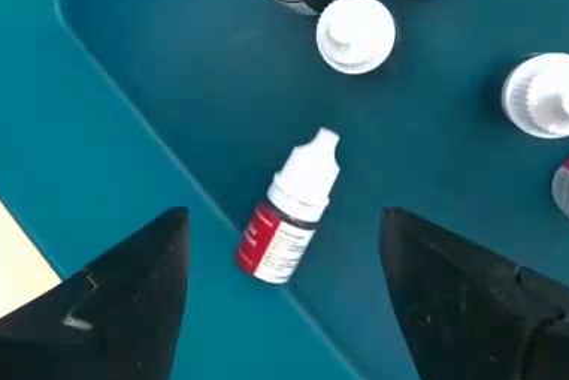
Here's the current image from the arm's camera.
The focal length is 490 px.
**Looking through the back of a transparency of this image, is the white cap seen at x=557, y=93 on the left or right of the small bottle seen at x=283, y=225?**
left

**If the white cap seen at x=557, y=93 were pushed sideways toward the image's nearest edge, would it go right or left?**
right

